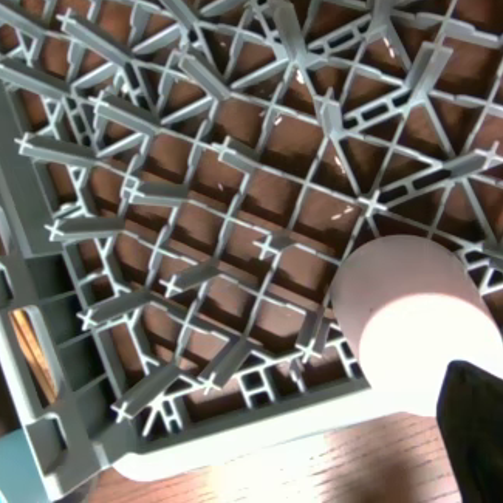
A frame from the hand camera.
remaining stroke from the jaw tips to the grey rack seen at (203, 178) - 0.251m
side offset from the fingertips to the pink cup seen at (412, 318) - right by 0.096m
the grey rack seen at (203, 178) horizontal side vs hand - right
fingertip approach offset of the pink cup seen at (412, 318) - 0.103m
